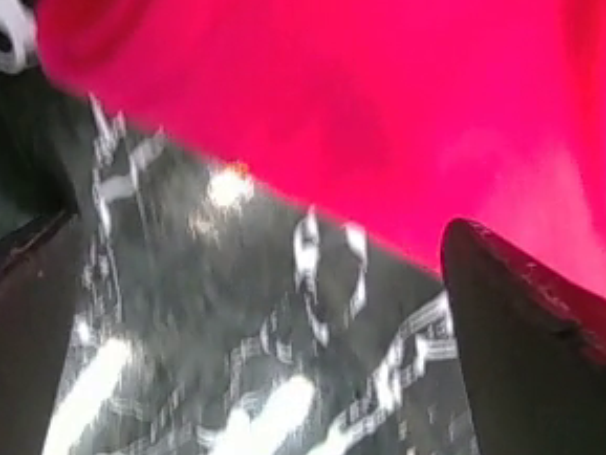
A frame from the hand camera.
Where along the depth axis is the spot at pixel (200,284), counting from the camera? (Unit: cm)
17.3

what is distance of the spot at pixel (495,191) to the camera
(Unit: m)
0.184

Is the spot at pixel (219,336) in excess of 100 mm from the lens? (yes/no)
Yes.

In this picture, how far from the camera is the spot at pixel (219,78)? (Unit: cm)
13.9

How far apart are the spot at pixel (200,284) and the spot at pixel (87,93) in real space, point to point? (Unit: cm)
5.3

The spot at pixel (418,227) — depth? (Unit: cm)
17.8

